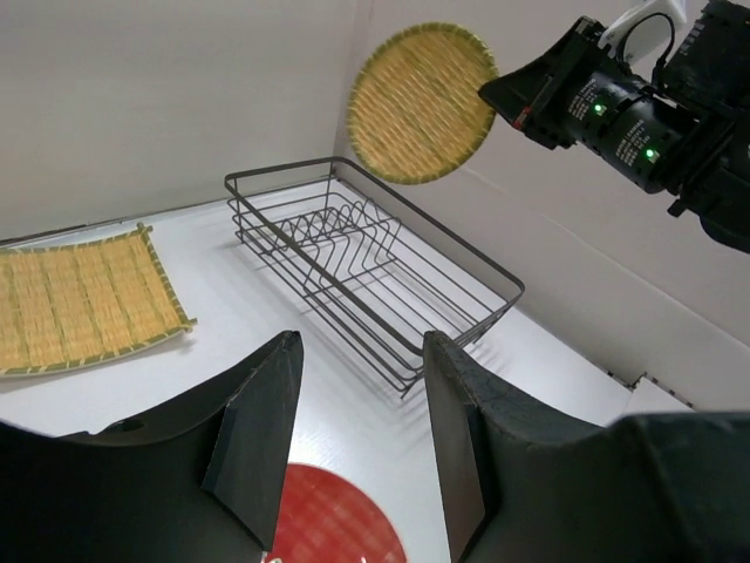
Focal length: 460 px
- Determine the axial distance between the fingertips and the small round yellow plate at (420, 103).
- approximately 39 cm
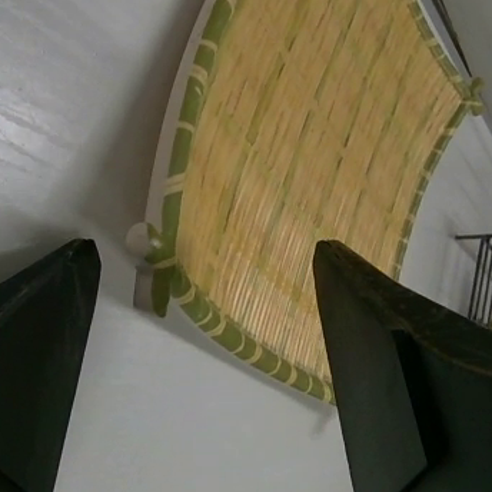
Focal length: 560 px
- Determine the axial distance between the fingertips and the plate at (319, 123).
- approximately 9 cm
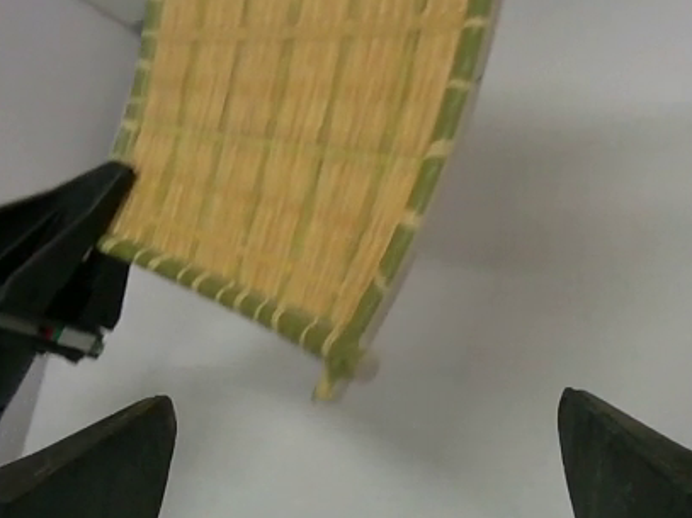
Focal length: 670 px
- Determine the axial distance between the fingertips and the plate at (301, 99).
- approximately 13 cm
